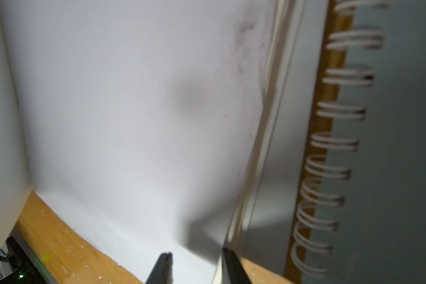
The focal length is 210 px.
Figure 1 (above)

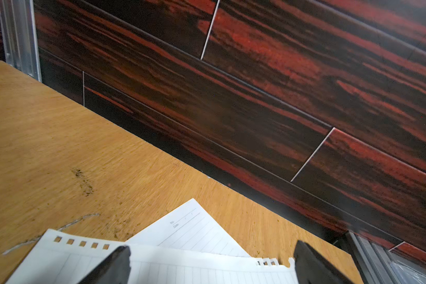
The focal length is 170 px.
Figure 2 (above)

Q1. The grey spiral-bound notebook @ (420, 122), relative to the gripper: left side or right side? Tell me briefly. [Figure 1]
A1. Easy: right.

